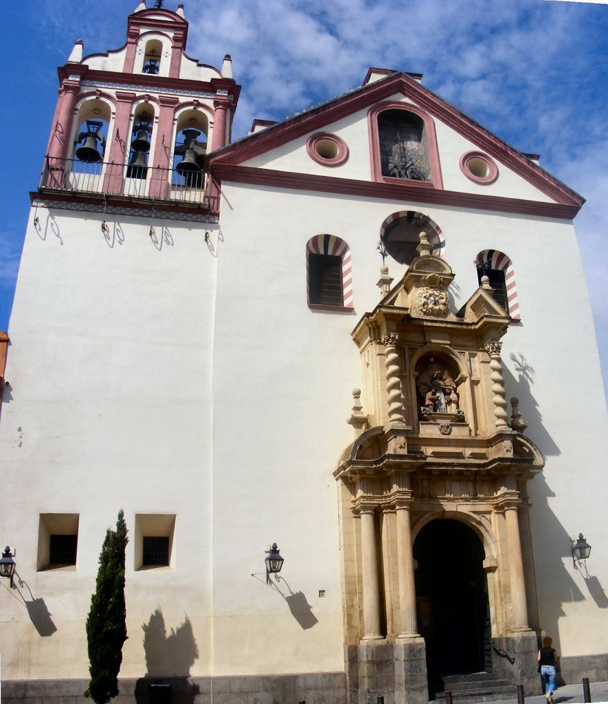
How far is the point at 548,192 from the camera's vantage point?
2016 centimetres

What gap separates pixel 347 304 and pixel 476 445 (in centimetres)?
471

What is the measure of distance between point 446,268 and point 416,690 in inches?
381

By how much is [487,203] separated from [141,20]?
11.9 meters

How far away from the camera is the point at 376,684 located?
13.6 meters

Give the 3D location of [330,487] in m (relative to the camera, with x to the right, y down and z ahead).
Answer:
(0.59, 3.07, 15.58)

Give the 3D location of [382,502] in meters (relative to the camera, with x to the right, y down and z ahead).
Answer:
(1.70, 3.28, 14.89)

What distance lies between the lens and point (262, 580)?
1462cm

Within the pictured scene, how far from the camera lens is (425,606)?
631 inches

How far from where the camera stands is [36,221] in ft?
55.5

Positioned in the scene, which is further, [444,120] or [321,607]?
[444,120]

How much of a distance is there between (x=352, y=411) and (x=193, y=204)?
6.63 meters

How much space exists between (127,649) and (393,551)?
19.0 ft

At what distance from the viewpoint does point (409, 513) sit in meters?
14.8

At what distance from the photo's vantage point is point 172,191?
18.3m

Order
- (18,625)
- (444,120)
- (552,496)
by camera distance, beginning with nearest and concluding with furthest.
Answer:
1. (18,625)
2. (552,496)
3. (444,120)

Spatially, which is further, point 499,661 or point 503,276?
point 503,276

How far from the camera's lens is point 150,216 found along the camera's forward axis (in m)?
17.5

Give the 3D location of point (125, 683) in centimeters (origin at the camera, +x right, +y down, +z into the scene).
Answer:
(-355, 657, 1361)

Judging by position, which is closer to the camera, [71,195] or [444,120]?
[71,195]

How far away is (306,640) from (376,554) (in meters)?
2.31

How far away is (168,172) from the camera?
729 inches

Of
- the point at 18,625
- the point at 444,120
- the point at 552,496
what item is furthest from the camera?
the point at 444,120
